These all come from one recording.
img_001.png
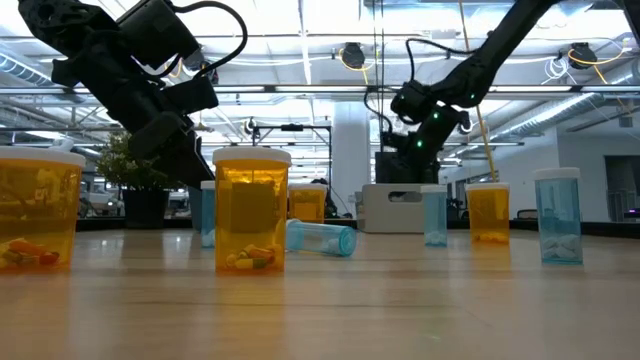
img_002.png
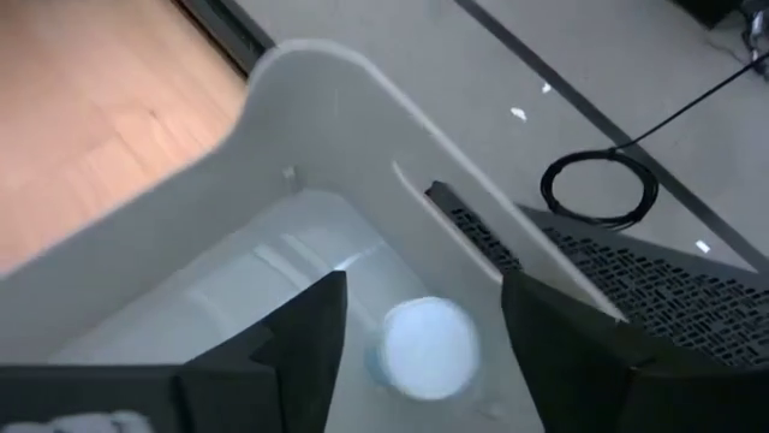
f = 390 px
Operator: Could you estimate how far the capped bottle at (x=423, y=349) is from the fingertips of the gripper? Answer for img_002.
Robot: ~17 mm.
